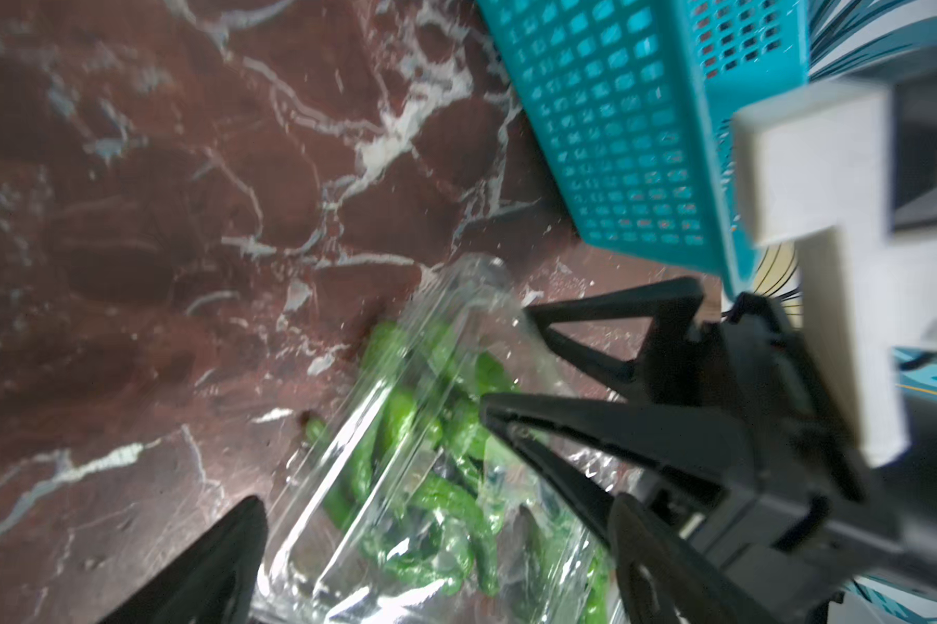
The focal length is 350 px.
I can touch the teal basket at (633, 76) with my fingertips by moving 9.5 cm right, 10.6 cm up and 13.6 cm forward.
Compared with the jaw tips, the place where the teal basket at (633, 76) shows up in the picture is higher.
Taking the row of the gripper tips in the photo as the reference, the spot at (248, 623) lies below it.
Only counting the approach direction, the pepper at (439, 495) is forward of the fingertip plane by 5.1 cm.
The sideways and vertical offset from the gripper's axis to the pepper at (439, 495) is 0.1 cm right and 6.3 cm down.
